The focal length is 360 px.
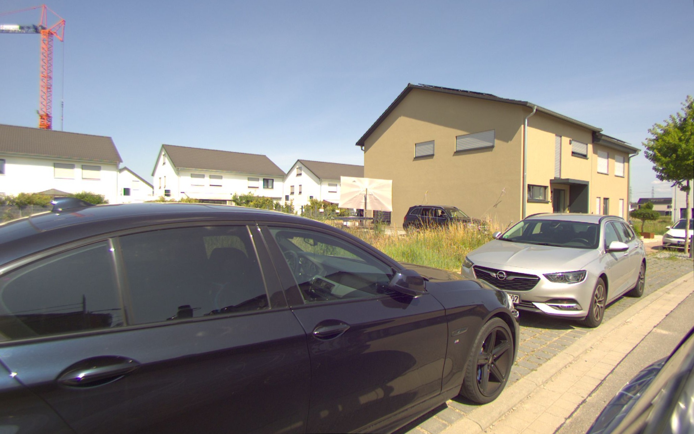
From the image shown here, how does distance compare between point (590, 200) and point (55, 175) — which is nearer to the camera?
point (590, 200)

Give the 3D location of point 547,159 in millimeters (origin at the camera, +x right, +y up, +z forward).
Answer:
(10301, 2589, 18070)

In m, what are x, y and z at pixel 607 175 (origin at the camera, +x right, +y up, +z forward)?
(16.99, 2.27, 23.01)

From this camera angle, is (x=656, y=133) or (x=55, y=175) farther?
(x=55, y=175)

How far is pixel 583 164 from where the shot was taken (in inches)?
817

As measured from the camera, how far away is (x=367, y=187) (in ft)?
71.4

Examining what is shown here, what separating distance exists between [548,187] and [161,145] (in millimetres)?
43881

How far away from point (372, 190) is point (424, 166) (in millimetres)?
3419

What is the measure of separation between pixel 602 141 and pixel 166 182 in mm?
43918

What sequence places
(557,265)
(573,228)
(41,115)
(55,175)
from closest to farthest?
(557,265), (573,228), (55,175), (41,115)

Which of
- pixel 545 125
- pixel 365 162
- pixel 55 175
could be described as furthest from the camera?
pixel 55 175

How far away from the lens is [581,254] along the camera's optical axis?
192 inches

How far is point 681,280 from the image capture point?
825 cm

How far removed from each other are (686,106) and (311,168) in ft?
148

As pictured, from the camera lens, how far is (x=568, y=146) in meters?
19.6

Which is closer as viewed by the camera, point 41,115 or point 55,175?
point 55,175

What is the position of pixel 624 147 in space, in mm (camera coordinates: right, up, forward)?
(19246, 4317, 24515)

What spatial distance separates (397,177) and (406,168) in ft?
3.09

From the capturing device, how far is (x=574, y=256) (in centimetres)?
479

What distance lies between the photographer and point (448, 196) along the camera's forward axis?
2013 centimetres

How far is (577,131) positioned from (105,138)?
46.0 metres

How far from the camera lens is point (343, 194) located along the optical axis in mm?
21941

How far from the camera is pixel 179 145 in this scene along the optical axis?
47090 millimetres
